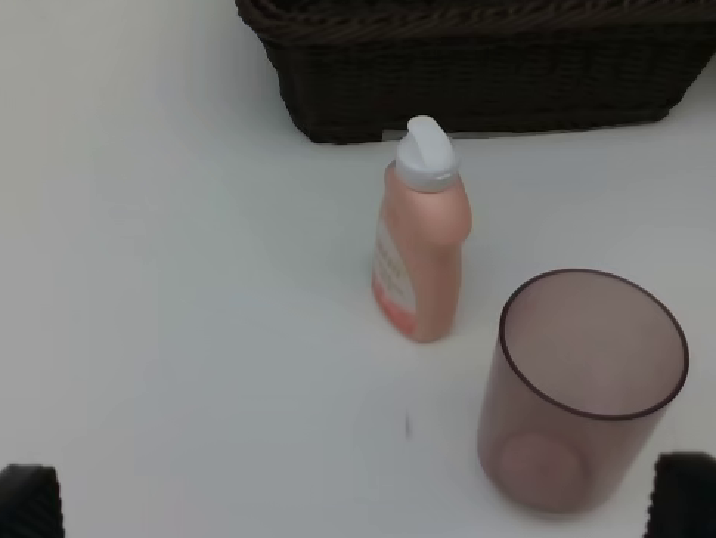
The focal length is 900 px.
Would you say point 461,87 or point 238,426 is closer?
point 238,426

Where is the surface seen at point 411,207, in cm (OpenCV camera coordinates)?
(2.4, -2.8, 40.7)

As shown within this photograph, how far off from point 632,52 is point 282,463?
297 mm

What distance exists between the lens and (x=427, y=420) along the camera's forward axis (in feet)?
1.433

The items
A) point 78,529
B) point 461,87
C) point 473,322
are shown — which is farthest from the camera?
point 461,87

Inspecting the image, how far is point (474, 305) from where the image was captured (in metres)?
0.483

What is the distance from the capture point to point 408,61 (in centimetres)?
49.8

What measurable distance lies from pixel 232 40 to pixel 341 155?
0.137 metres

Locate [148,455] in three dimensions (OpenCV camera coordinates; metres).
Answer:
(-0.098, 0.087, 0.418)

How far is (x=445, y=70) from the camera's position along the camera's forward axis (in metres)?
0.508

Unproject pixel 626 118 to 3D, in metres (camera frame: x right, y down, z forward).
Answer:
(0.167, -0.093, 0.568)

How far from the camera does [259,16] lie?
0.475m

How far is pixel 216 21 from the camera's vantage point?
63.7cm

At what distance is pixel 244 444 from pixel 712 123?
1.196 ft

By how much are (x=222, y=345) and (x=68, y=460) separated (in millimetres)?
93

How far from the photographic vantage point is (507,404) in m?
0.366

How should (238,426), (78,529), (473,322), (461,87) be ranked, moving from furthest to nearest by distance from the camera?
(461,87) > (473,322) > (238,426) > (78,529)

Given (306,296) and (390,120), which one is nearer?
(306,296)

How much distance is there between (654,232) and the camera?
521 mm

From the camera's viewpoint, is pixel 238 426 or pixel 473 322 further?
pixel 473 322

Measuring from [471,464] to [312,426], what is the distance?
77mm

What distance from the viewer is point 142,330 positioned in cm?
46.4

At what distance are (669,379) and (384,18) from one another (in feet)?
0.777
